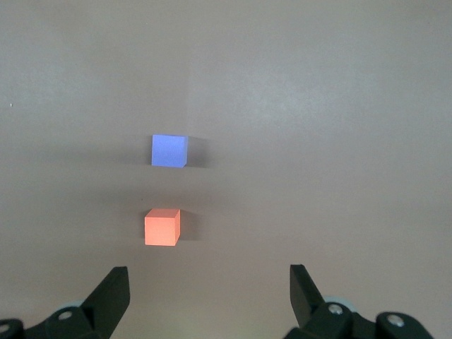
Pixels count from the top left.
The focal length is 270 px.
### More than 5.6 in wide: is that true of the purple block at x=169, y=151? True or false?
false

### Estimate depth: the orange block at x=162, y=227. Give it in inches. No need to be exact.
22 in

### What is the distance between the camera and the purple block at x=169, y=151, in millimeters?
526 mm

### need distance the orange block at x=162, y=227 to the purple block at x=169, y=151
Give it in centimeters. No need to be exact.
16 cm

